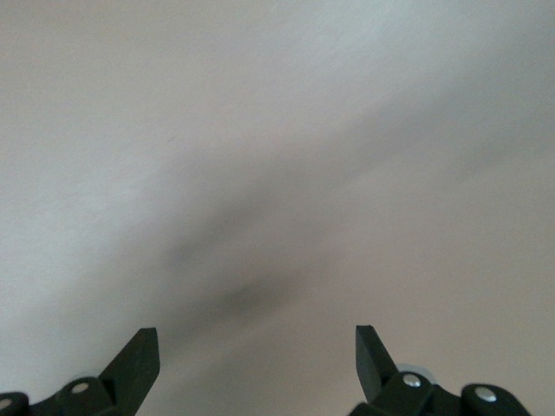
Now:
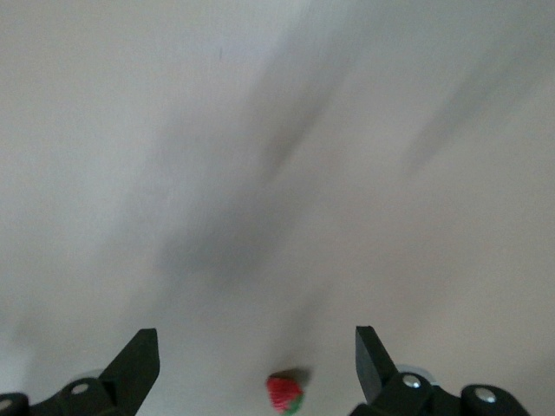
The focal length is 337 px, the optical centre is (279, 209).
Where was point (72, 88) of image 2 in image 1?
[52, 118]
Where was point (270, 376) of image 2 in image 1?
hidden
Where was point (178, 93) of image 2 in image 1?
[127, 150]
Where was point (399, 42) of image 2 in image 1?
[284, 176]
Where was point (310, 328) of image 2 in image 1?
[166, 353]
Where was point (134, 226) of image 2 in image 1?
[57, 227]
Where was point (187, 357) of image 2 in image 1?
[56, 346]
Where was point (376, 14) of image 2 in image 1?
[274, 154]
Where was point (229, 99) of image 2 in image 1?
[161, 167]
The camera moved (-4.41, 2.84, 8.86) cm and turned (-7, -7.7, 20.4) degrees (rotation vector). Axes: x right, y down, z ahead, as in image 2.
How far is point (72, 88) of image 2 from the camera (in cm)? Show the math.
In image 1: (52, 118)
Lens distortion: small
With the camera's turn undone = (52, 118) rotated by (7, 7.7, -20.4) degrees = (85, 156)
Disparity in y = 156 - 88 = 68 px
Pixels from centre = 156 - 209 = -53 px
Depth = (focal length × move down - pixels from centre × move ahead) / disparity = (337 × 2.84 - (-53) × 8.86) / 68 = (957.08 - (-469.58)) / 68 = 1426.66 / 68 = 21.0 cm
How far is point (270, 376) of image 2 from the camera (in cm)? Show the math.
In image 1: hidden, so can't triangulate
Depth by eye ≈ 31.3 cm
